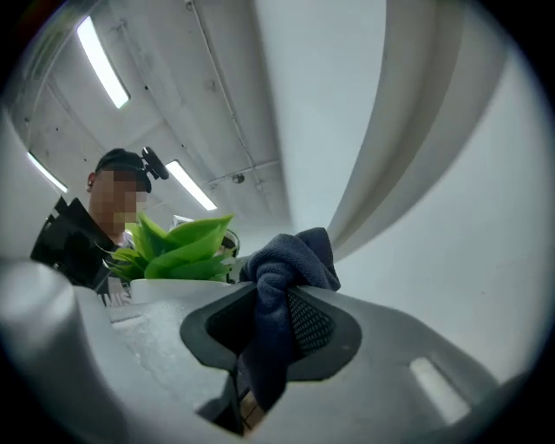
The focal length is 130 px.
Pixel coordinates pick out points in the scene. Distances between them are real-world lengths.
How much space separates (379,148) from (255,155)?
1929 millimetres

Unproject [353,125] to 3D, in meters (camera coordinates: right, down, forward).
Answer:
(0.191, -0.238, 0.256)

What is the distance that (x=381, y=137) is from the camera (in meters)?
0.235

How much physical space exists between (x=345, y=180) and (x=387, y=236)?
29.1 centimetres

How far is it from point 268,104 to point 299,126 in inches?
44.56

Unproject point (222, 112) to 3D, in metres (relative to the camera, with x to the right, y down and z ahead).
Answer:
(-0.748, -1.500, 1.429)

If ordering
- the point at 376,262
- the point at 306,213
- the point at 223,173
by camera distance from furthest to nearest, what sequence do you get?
the point at 223,173 → the point at 306,213 → the point at 376,262

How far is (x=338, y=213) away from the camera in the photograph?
1.786 feet

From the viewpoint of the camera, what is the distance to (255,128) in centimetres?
154.7

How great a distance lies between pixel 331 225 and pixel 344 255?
1.260 ft

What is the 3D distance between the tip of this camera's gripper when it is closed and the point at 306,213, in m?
1.069

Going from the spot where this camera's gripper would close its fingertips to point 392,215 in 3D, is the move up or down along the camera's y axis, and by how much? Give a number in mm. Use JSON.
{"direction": "up", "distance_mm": 71}

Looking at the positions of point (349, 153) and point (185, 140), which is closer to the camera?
point (349, 153)

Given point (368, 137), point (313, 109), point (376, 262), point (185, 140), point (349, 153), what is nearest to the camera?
point (368, 137)

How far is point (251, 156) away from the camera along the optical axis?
1.908m

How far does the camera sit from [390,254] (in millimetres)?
417

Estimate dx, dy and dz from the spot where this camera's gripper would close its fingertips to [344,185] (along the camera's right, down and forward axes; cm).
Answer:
(23.0, -16.9, 28.7)

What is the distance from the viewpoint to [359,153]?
277 millimetres

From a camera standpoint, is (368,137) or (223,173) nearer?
(368,137)

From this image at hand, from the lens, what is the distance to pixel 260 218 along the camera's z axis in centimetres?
347.7

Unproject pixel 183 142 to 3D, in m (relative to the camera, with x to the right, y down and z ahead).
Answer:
(-1.463, -1.228, 1.622)

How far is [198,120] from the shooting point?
4.692ft

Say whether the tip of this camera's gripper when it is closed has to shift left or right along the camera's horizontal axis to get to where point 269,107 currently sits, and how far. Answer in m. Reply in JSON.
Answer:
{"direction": "left", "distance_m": 0.083}

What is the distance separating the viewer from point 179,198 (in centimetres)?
239.4

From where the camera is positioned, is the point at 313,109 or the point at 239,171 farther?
the point at 239,171

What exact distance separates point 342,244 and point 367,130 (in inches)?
31.36

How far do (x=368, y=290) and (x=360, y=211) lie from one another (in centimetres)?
45.8
